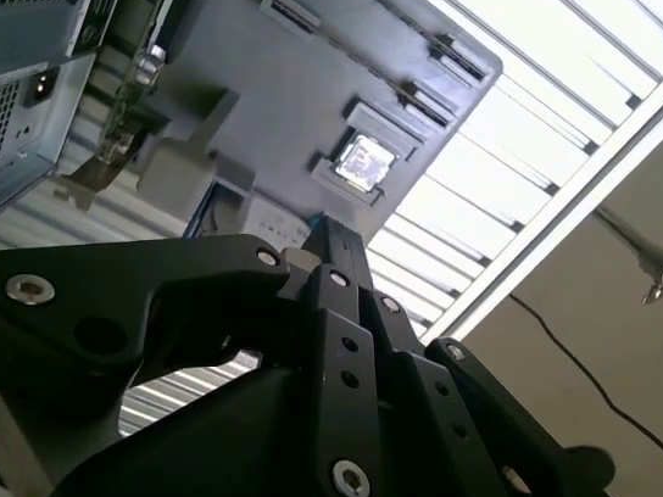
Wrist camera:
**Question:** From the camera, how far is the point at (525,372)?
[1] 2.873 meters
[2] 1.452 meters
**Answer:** [2] 1.452 meters

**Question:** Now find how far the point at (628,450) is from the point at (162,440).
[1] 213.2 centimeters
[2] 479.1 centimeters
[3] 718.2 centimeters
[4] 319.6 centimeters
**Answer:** [1] 213.2 centimeters

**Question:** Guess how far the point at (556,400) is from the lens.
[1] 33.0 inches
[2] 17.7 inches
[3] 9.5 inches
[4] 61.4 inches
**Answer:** [4] 61.4 inches

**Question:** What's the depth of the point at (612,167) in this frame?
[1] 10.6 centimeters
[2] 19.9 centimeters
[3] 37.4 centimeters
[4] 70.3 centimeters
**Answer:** [3] 37.4 centimeters

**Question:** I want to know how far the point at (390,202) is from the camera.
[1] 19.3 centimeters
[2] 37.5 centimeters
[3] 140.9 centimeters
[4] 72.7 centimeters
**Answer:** [2] 37.5 centimeters

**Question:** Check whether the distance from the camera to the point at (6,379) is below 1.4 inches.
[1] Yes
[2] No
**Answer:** [2] No

